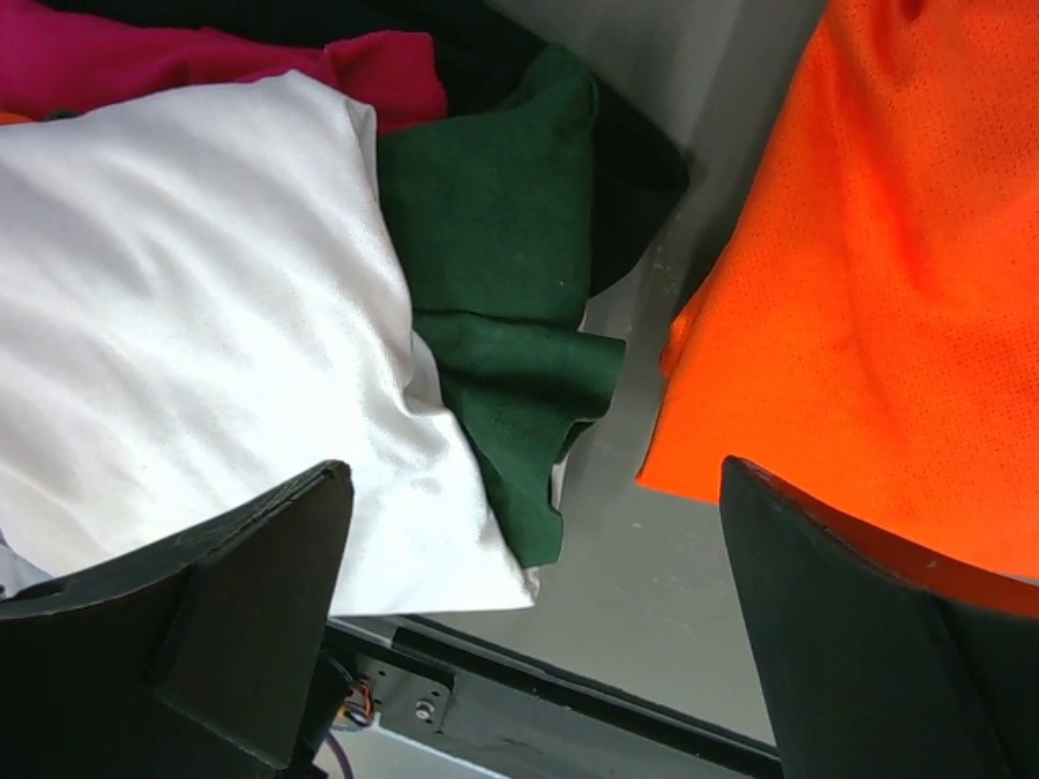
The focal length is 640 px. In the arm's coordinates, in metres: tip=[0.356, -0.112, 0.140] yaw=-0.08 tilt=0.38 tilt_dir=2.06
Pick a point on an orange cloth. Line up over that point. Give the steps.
Orange cloth: at (853, 352)
Spot straight below the gripper: (577, 344)
Gap right in the image ≈ 0.085 m
Gap up in the image ≈ 0.001 m
Image right, in the arm's axes = (cos(yaw), sin(yaw)) = (cos(-0.08), sin(-0.08)) = (0.997, -0.080)
Image up, in the arm's axes = (-sin(yaw), cos(yaw)) = (0.080, 0.997)
Move = gap right × image right + gap up × image up = 0.085 × (0.997, -0.080) + 0.001 × (0.080, 0.997) = (0.085, -0.006) m
New position = tip + move = (0.356, -0.112) + (0.085, -0.006) = (0.441, -0.118) m
Length of the move = √(0.085² + (-0.006)²) = 0.085 m
Lined up before moving (within 0.02 m)? 0.085 ≥ 0.02, so no
